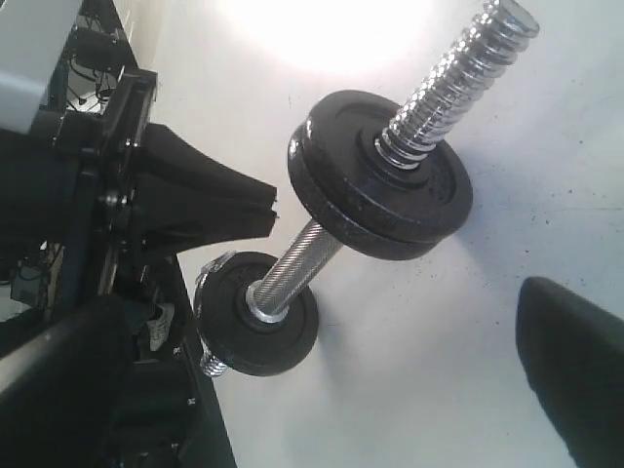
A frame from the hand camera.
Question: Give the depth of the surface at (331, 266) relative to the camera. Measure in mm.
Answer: around 351 mm

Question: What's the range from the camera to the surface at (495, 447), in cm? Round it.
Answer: around 22 cm

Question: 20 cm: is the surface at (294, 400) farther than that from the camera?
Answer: yes

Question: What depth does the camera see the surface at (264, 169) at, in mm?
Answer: around 465 mm

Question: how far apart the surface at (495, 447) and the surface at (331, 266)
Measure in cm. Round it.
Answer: around 16 cm

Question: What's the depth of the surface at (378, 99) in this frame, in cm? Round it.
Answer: around 24 cm

